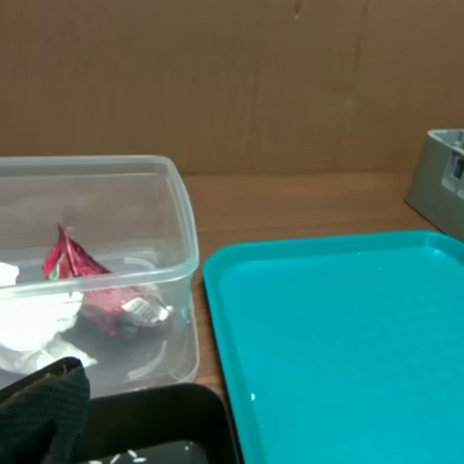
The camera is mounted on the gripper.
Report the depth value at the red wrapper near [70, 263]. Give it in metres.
0.347
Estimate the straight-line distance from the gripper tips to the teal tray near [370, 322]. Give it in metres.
0.288
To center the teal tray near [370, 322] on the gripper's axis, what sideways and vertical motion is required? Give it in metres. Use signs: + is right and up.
0.071, -0.161
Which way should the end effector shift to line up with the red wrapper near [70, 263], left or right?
left
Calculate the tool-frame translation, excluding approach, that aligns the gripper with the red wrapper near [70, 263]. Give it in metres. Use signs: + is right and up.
-0.183, -0.103
